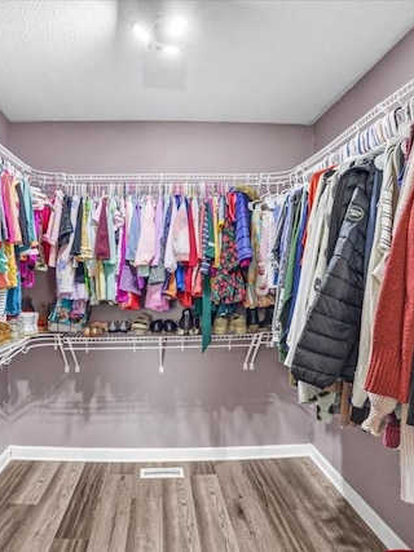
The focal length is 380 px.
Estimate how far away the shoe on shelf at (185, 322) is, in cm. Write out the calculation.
Opposite edges: (187, 308), (184, 335)
True size: about 18.4 cm
Size in pixels = sqrt((187 - 184)^2 + (335 - 308)^2) = 27 px
Distance from the camera = focal length * true size / size in pixels = 380 * 18.4 / 27 = 259.0 cm
